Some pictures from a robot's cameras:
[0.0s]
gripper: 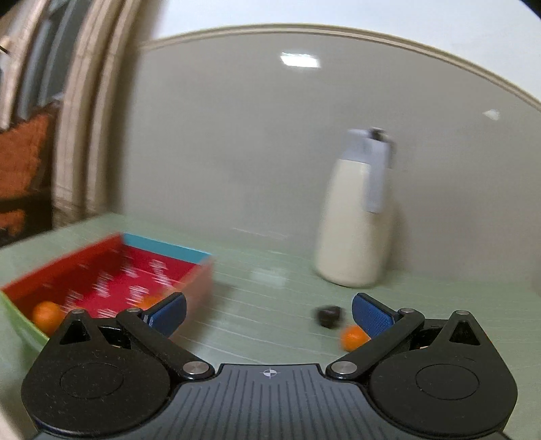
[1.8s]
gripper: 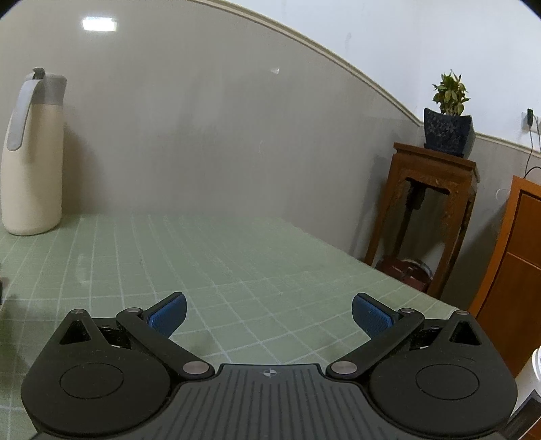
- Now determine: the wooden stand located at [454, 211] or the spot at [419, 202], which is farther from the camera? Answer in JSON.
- {"result": "spot at [419, 202]"}
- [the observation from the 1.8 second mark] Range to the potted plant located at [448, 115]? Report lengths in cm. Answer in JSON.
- {"result_cm": 64.1}
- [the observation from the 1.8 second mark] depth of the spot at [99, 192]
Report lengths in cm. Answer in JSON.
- {"result_cm": 44.2}
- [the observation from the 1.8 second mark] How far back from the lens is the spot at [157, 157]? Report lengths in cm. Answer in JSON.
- {"result_cm": 49.1}
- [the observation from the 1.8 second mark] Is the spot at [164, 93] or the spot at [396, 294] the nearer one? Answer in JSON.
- {"result": "spot at [396, 294]"}
